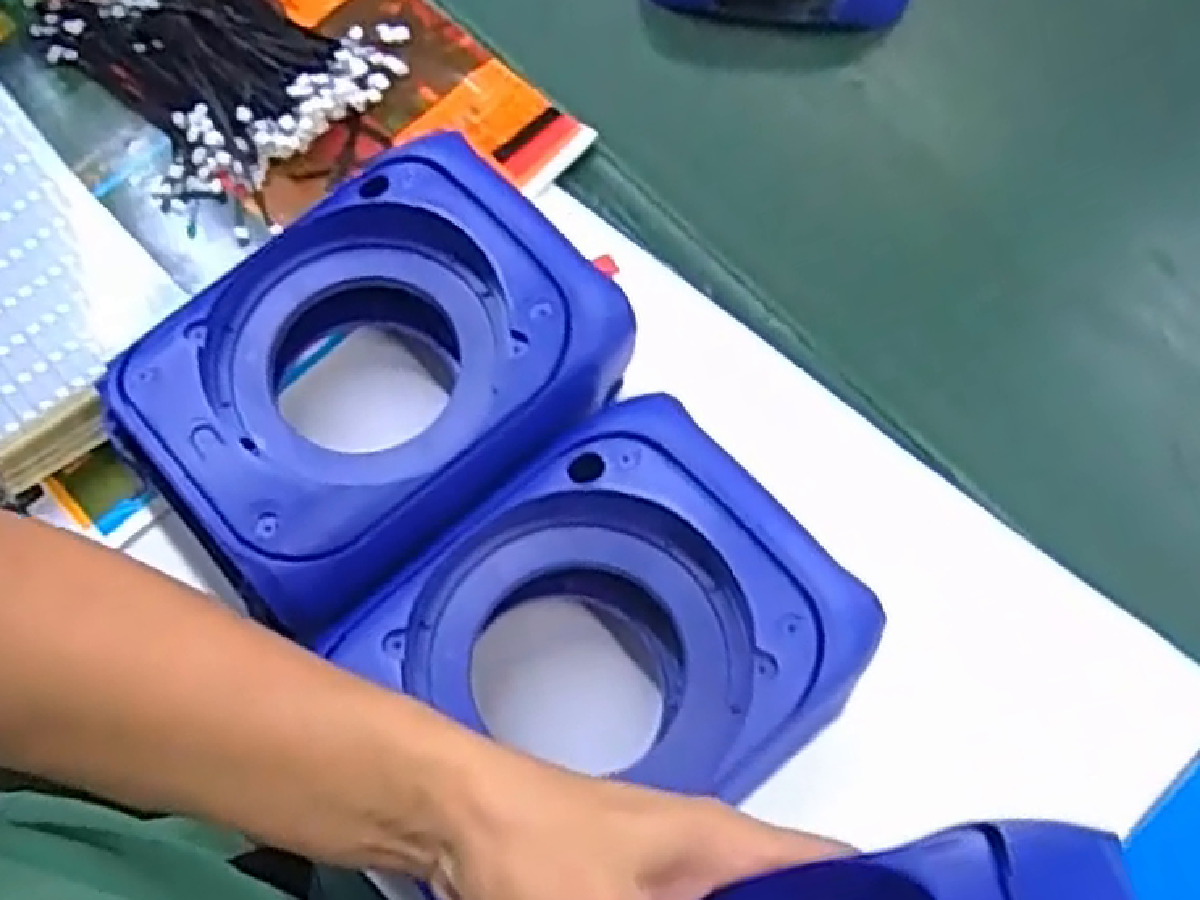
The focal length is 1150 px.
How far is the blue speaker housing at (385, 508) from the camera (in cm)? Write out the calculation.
Edges: (184, 522), (553, 226)
Real span ≈ 23.8 cm
Apparent span = sqrt((553 - 184)^2 + (522 - 226)^2) = 473 px
Depth = focal length * real span / apparent span = 1150 * 23.8 / 473 = 57.9 cm
